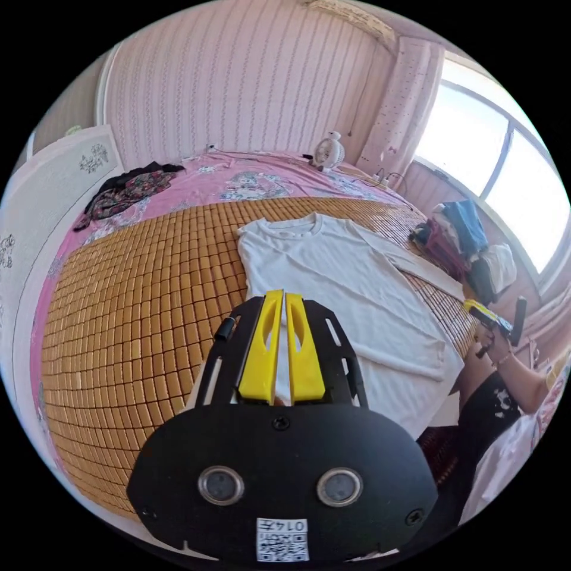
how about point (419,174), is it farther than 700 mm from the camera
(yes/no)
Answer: yes
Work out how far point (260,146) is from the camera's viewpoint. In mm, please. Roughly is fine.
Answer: Depth: 1329 mm.
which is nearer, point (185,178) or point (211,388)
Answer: Point (211,388), I think.
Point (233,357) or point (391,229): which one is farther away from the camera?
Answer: I think point (391,229).
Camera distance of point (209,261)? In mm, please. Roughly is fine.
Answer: The camera is 395 mm from point (209,261).
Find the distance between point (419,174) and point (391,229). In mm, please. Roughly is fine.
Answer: My estimate is 1473 mm.
